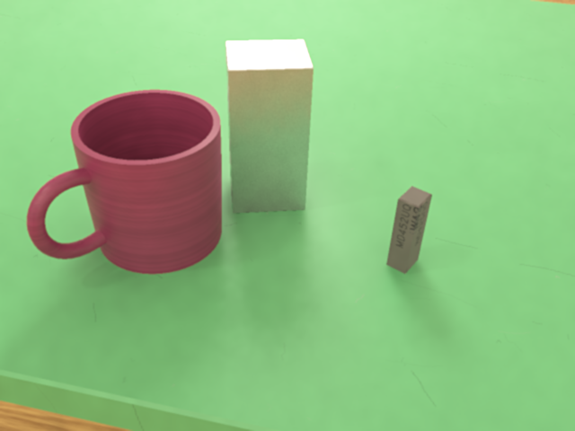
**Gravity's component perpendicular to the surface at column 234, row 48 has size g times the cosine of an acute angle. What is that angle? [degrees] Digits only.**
0

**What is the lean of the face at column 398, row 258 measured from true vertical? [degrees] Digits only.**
0

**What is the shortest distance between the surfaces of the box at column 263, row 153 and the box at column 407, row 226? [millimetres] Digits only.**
76

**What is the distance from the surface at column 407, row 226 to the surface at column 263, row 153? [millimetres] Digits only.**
108

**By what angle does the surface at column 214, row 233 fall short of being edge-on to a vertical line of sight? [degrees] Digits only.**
3

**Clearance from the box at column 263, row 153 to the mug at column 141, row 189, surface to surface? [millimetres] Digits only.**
8

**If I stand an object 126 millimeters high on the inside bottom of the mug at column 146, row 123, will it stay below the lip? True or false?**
false

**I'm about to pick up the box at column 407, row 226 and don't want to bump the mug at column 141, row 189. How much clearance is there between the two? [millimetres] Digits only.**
111

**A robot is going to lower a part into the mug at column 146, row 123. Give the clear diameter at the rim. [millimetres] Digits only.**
80

